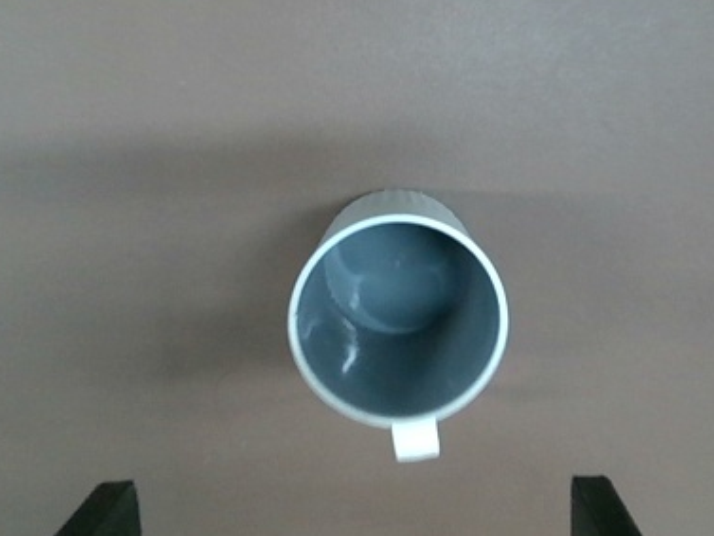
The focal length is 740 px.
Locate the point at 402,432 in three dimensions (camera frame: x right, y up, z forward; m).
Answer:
(0.023, -0.082, 0.369)

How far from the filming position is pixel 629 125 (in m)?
0.341

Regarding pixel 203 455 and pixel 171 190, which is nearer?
pixel 171 190

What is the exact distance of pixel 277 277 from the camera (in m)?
0.370

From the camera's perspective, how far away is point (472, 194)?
354mm

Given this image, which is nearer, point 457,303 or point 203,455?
point 457,303

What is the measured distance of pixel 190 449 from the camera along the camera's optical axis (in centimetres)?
39.5

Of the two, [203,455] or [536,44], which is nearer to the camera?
[536,44]

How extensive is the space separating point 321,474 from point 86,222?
17.6 cm

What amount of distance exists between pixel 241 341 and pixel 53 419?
10.8 cm

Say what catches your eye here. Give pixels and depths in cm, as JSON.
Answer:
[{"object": "cup", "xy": [402, 332], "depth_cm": 37.2}]

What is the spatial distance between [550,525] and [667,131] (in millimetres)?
215

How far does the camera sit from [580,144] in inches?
13.58

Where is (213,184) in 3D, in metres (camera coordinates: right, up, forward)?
(-0.070, 0.041, 0.360)

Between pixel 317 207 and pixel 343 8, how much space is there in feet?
0.312

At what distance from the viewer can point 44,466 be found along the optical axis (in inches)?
15.83

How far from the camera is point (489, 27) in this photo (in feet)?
1.096

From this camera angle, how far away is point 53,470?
1.319 feet
